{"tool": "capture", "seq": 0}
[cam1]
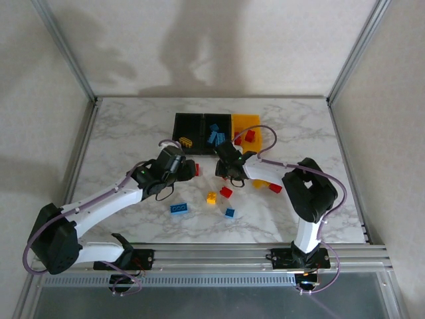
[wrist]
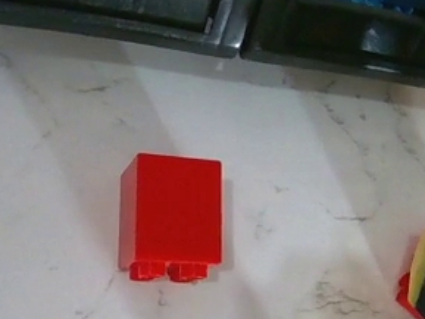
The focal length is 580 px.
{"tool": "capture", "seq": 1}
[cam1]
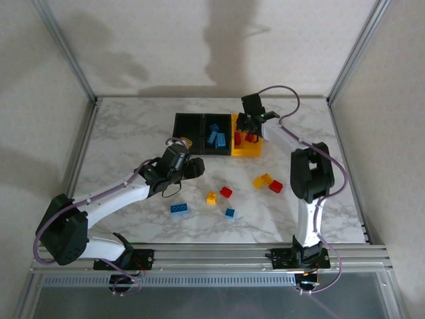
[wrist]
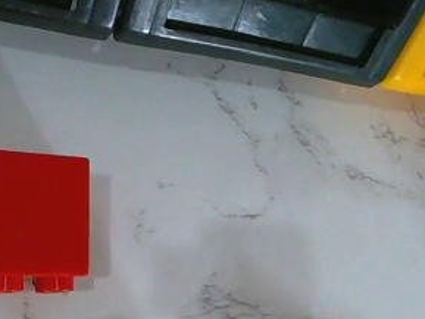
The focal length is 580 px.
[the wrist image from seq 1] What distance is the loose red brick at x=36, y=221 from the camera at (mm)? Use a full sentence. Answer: From the lens, the loose red brick at x=36, y=221 is about 173 millimetres away.
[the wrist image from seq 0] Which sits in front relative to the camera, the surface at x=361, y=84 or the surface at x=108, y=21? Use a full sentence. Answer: Of the surface at x=361, y=84 and the surface at x=108, y=21, the shallower in depth is the surface at x=108, y=21.
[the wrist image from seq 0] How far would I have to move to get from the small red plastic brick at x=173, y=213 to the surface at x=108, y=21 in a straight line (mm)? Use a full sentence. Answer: The distance from the small red plastic brick at x=173, y=213 to the surface at x=108, y=21 is 74 millimetres.
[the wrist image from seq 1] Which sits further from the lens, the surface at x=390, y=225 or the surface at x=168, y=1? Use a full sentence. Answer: Between the surface at x=168, y=1 and the surface at x=390, y=225, the one lying at greater depth is the surface at x=390, y=225.
